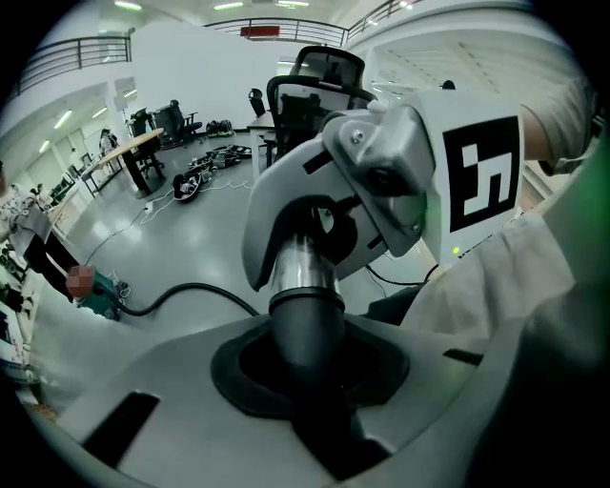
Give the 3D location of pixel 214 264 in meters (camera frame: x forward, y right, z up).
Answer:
(1.018, -0.701, -0.187)

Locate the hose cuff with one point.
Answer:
[308, 328]

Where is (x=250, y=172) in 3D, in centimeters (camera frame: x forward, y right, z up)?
(188.9, -78.0, 98.6)

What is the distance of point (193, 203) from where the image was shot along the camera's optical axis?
1.391 meters

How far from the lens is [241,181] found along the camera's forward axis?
1724mm

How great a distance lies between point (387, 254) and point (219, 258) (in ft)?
4.931

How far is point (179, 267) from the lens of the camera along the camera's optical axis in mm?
948

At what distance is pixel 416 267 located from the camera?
1250mm

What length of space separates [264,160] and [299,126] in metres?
1.817

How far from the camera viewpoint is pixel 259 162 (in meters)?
2.105

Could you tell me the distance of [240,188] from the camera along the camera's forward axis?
5.350 ft

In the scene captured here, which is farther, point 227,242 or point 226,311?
point 227,242

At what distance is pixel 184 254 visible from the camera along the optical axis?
1.017 meters

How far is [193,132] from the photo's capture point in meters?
2.517

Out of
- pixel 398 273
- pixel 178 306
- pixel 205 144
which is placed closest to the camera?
pixel 178 306

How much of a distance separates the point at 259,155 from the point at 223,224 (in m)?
1.670

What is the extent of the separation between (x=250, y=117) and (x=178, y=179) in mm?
2968

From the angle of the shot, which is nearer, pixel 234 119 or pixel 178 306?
pixel 178 306
